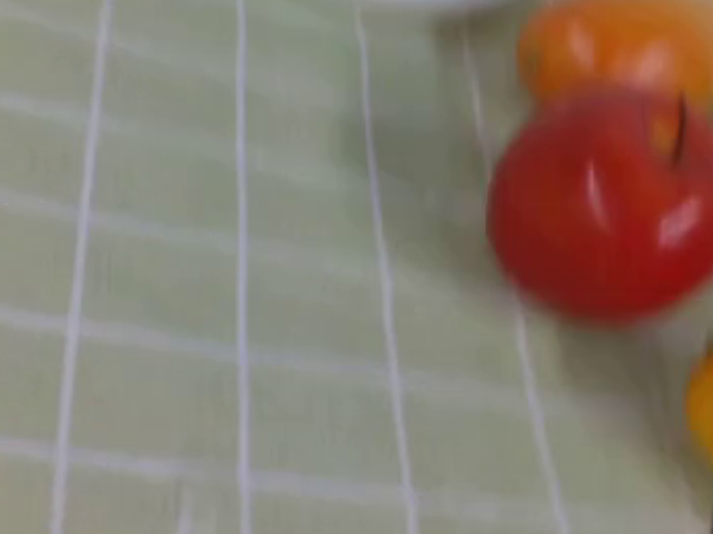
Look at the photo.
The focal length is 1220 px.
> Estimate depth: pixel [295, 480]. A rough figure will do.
33 centimeters
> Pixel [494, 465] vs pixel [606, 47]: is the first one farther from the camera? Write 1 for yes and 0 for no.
0
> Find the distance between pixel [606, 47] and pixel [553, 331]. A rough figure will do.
11 centimeters
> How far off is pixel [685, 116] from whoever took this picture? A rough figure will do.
38 centimeters
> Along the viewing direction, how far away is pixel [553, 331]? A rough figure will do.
40 centimeters
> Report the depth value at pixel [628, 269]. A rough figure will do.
36 centimeters
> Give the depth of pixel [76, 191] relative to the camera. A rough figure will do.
36 centimeters
